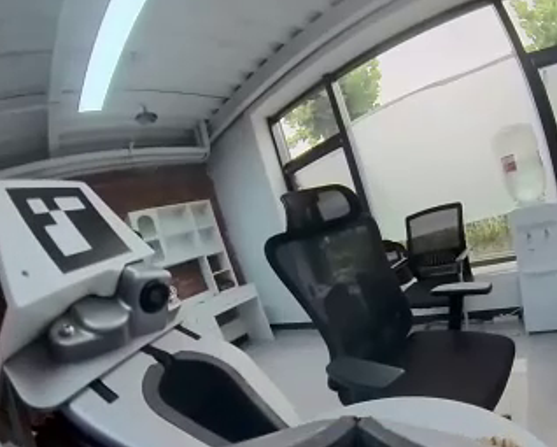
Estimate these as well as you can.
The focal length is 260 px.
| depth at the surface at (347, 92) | 266.5cm. |
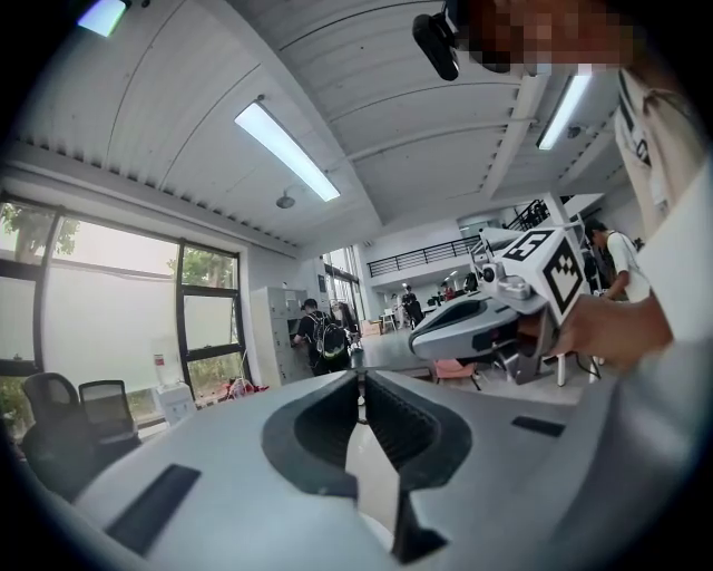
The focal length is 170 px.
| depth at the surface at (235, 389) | 175.0cm. |
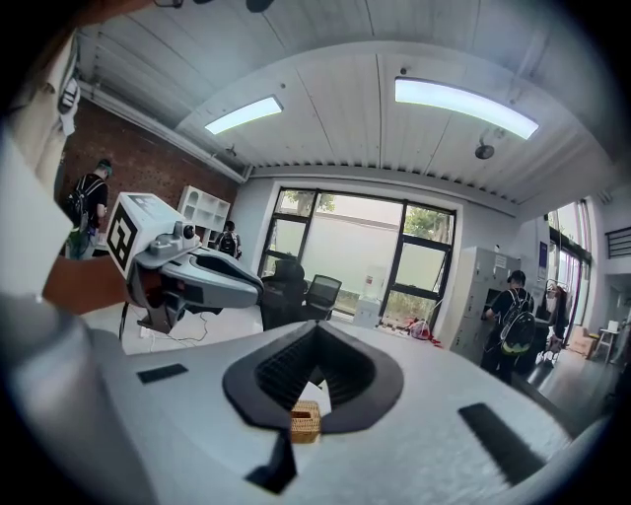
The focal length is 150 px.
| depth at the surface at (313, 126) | 170.6cm. |
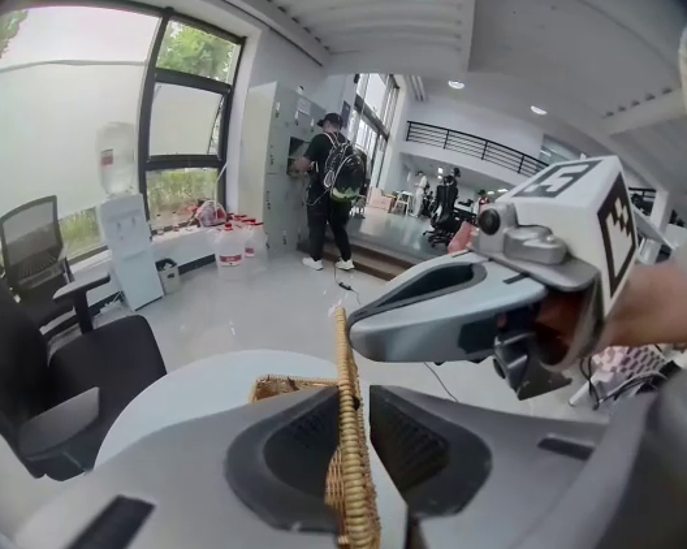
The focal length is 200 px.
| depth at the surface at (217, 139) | 182.0cm. |
